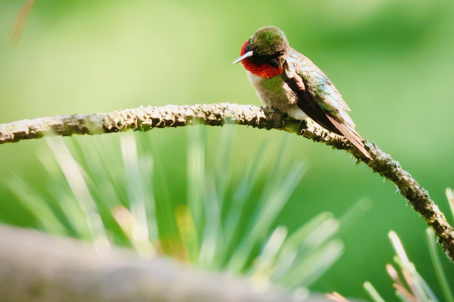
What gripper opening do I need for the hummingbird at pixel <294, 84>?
2.3 cm
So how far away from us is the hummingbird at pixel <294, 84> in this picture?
29.1 cm
